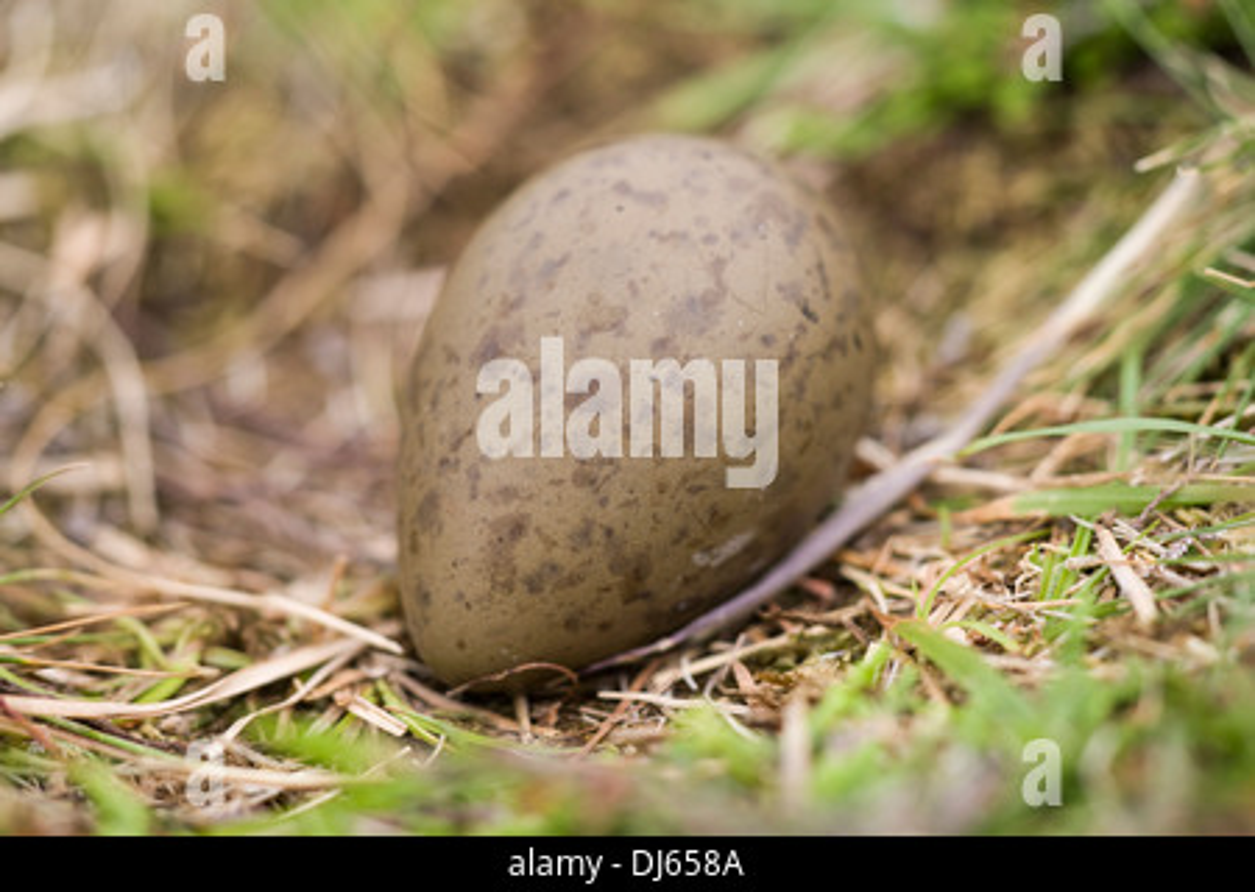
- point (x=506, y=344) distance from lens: 14.9 centimetres
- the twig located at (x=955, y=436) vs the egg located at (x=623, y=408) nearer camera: the egg
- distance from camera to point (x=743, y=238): 15.1 centimetres
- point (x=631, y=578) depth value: 14.7 centimetres
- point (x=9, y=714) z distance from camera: 13.7 centimetres
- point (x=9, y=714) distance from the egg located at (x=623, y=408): 6.4 centimetres
